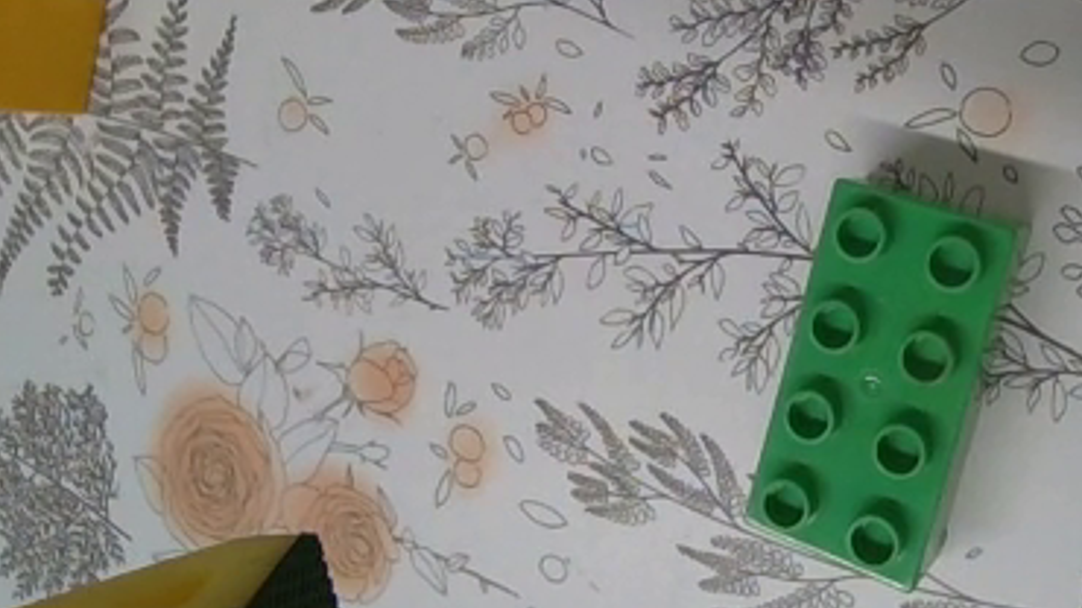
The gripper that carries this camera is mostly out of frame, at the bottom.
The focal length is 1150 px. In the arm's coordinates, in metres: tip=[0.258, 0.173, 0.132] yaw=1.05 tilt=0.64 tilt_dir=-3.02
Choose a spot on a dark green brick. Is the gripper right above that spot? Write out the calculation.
Dark green brick: at (887, 375)
Going straight down, the gripper lands at: (962, 399)
Gap right in the image ≈ -0.012 m
Gap up in the image ≈ 0.003 m
Image right, in the arm's axes = (cos(yaw), sin(yaw)) = (cos(1.05), sin(1.05)) = (0.498, 0.867)
Image up, in the arm's axes = (-sin(yaw), cos(yaw)) = (-0.867, 0.498)
Move = gap right · image right + gap up · image up = -0.012 · (0.498, 0.867) + 0.003 · (-0.867, 0.498) = (-0.009, -0.009) m
New position = tip + move = (0.258, 0.173) + (-0.009, -0.009) = (0.249, 0.164) m
Distance to move = √((-0.009)² + (-0.009)²) = 0.013 m
Lined up (within 0.02 m)? 0.013 < 0.02, so yes
